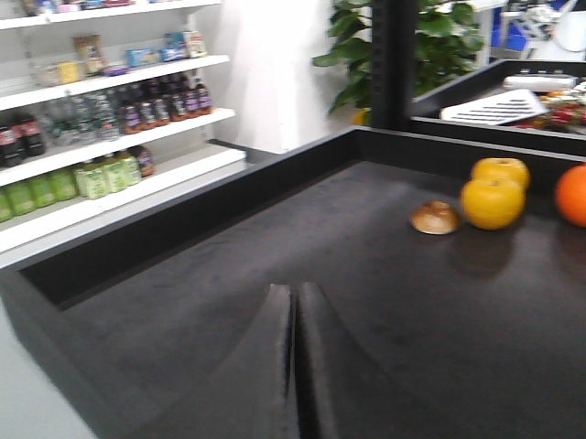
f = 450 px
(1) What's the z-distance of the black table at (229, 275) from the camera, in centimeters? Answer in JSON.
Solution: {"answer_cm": 62.9}
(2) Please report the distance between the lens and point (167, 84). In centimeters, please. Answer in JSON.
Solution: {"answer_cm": 243.6}
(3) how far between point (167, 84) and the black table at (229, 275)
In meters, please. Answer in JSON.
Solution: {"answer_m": 2.037}
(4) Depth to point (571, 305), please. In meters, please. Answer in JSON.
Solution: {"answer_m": 0.517}
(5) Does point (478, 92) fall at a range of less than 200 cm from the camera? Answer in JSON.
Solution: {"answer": true}
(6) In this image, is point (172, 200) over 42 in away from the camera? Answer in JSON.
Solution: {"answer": false}
